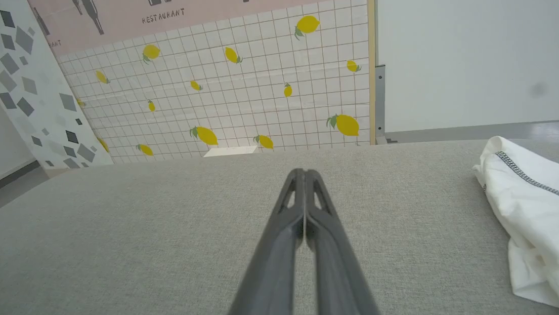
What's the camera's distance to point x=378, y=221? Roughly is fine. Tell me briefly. 10 inches, roughly.
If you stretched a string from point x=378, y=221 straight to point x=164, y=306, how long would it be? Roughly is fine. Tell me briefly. 9 inches
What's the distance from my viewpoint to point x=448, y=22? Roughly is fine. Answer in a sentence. Its depth is about 33 inches.
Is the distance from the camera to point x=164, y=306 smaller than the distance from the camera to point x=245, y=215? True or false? true
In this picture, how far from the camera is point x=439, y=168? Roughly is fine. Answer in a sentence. Its depth is about 13 inches.
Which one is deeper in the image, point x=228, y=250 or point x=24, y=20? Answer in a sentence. Point x=24, y=20, it's more distant.
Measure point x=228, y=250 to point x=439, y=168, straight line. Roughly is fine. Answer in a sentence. It comes to 12 inches.
